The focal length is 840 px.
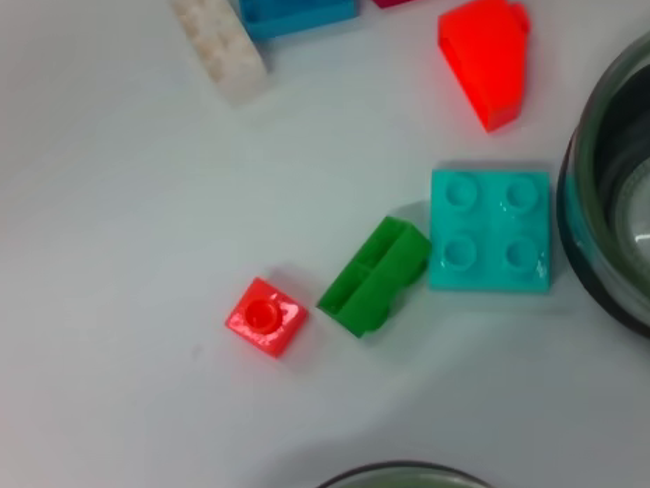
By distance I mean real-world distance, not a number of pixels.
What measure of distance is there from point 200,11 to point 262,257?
7.6cm

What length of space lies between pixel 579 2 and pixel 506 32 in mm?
32

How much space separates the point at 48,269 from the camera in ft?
0.818

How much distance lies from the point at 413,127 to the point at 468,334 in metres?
0.062

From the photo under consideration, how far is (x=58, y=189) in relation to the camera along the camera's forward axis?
0.836 ft

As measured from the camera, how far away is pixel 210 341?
0.239 metres

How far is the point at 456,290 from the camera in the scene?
0.231 m

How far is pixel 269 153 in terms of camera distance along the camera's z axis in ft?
0.818

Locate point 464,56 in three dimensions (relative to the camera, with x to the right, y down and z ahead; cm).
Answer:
(3.9, -5.2, 23.4)

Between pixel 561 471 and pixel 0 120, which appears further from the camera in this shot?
pixel 0 120

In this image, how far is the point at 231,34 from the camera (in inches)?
9.75

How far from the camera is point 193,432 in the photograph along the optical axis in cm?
23.4

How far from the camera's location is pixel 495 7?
23.5 centimetres

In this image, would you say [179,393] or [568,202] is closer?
[568,202]

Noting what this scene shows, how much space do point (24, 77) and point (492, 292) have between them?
15.5cm

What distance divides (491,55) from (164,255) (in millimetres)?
109

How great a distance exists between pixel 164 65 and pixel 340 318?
3.85 inches

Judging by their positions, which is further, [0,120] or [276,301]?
[0,120]

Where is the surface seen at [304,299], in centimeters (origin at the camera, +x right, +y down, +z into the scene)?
(-0.6, 1.6, 23.8)

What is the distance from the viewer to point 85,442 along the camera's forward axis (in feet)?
0.776

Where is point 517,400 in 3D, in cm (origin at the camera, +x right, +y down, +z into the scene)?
(5.1, 4.2, 22.4)
